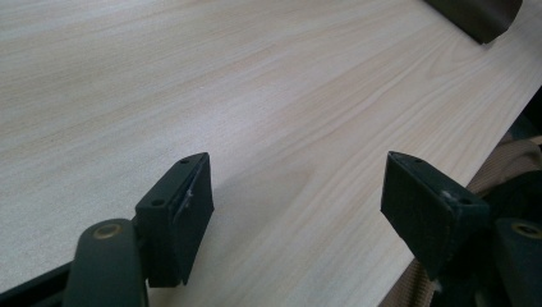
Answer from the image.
Tell me how far into the scene the point at (44,140) sits, measured from the camera. [inches] Return JSON. -> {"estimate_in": 4.5}
What's the straight distance from the point at (82,79) over to the point at (322,163)? [inches] Return JSON. -> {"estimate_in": 5.0}
Is the camera more than 11 inches away from the point at (247,265)? Return JSON. -> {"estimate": false}
What's the distance between the point at (188,197) and the point at (44,140)? [inches] Return JSON. -> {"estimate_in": 3.3}
the depth at the point at (111,124)? [inches] Return JSON. -> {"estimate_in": 5.0}
Work out how far the point at (322,163) is from the camera's viewpoint. [inches] Return JSON. -> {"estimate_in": 6.1}
Distance of the point at (82,79) from the lens? [inches] Return JSON. -> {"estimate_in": 5.1}
What's the spatial distance between the point at (247,265) and the point at (111,124)? [inches] Return JSON. -> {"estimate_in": 3.5}
